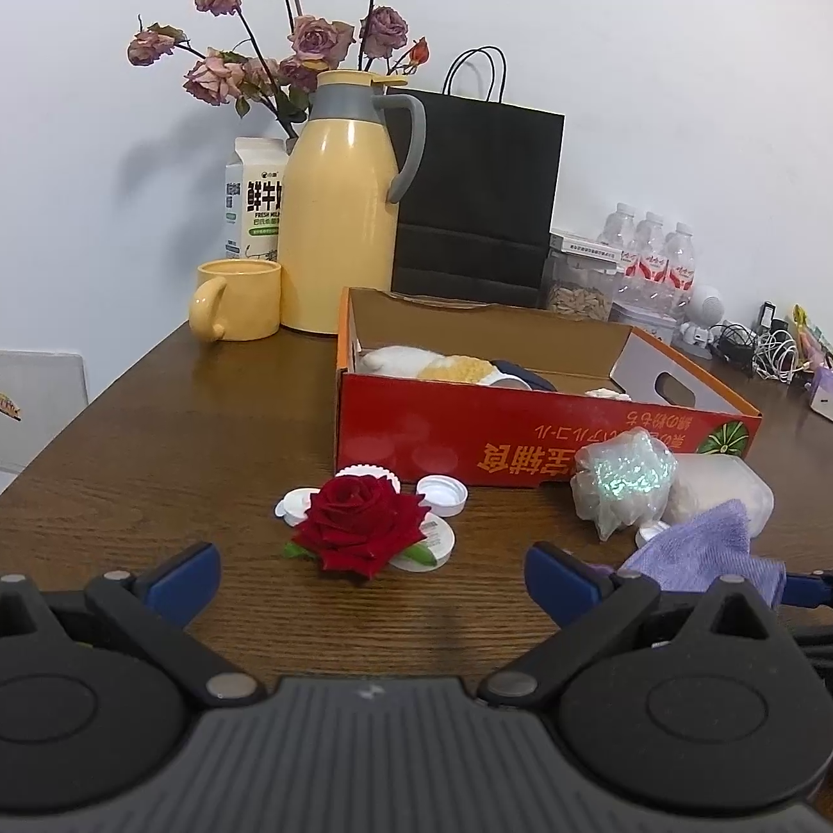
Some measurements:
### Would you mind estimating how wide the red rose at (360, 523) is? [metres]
0.050m

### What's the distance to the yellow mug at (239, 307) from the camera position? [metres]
0.484m

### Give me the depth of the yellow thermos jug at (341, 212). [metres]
0.478m

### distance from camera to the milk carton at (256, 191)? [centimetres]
53.8cm

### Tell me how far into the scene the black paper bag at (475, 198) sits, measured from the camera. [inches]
23.6in

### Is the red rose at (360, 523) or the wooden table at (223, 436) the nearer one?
the red rose

